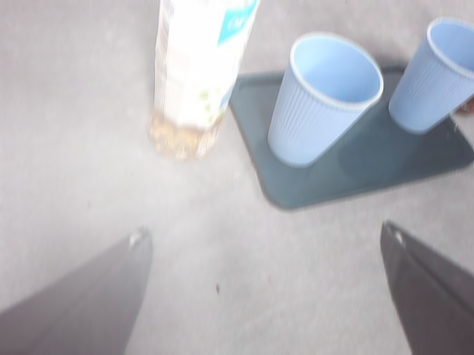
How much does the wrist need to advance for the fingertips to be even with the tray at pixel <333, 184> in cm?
25.5

